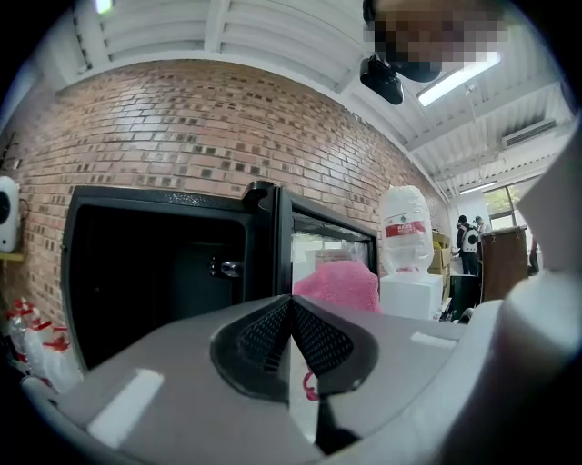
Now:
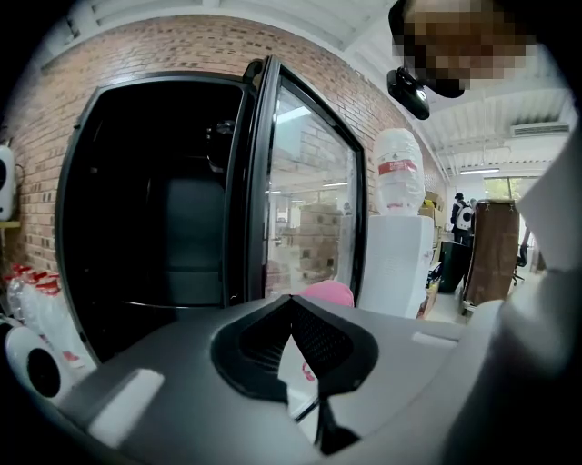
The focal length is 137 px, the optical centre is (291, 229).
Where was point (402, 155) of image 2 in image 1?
[410, 217]
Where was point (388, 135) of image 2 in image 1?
[395, 195]
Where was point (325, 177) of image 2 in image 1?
hidden
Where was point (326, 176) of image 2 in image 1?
hidden
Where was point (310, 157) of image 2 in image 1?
hidden
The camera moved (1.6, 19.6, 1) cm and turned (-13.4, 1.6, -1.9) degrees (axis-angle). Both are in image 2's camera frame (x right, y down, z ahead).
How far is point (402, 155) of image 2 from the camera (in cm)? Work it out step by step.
Match in image 1: (410, 217)
Lens distortion: too large to triangulate
Depth by eye ≈ 50.2 cm
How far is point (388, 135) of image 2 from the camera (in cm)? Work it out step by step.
Match in image 1: (395, 195)
Lens distortion: too large to triangulate
Depth by eye ≈ 53.3 cm
